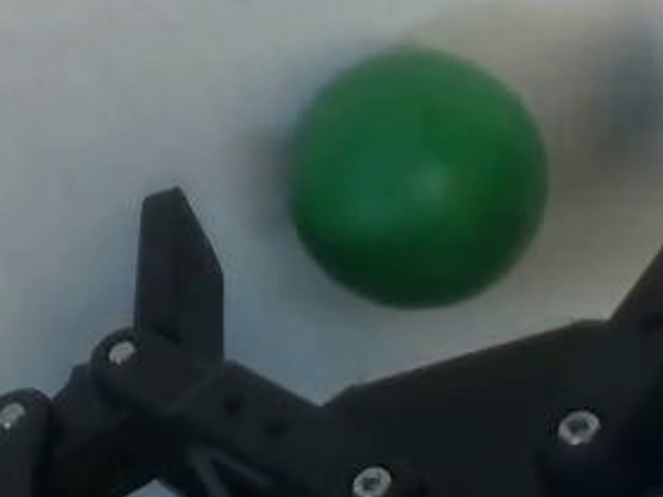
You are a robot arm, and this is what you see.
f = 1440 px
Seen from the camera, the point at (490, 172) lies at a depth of 22.9 cm.
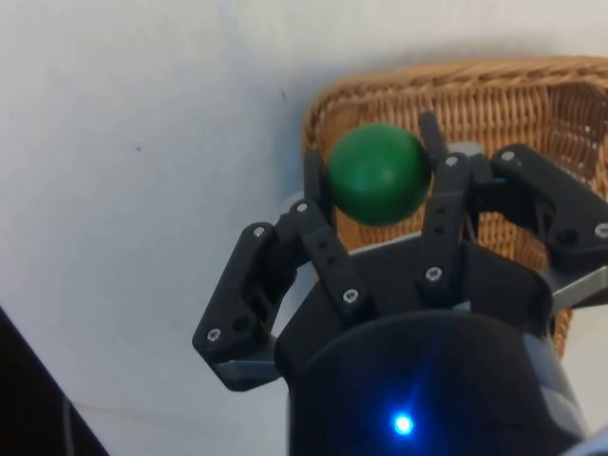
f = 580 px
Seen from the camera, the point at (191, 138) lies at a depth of 41.1 cm.
